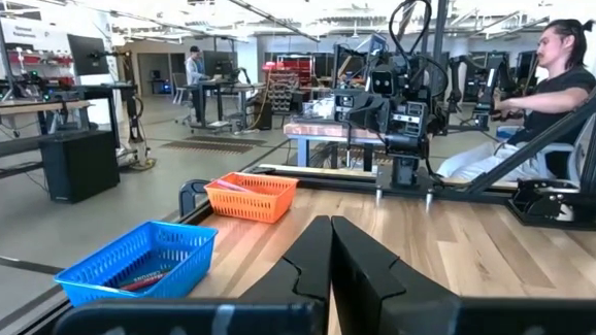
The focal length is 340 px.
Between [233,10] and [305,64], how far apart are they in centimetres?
131.8

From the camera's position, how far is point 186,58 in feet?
16.840

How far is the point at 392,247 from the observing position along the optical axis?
52.4cm

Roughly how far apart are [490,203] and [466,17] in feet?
13.393

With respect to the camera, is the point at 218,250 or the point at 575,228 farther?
the point at 575,228

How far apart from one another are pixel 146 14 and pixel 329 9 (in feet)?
8.657

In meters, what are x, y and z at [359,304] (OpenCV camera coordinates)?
(0.013, 0.030, 0.071)

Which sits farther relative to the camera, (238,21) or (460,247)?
(238,21)

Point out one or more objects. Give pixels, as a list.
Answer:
- person (555, 85)

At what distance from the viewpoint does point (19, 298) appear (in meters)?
1.675

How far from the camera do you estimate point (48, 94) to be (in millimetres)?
3292

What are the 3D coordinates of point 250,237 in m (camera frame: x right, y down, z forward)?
(-0.079, 0.117, 0.555)

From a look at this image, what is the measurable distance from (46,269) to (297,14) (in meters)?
4.203

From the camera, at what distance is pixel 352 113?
0.659 m

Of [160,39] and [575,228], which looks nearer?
[575,228]

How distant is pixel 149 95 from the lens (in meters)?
5.470

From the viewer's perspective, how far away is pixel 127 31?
501.9 cm

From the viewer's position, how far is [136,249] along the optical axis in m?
0.450
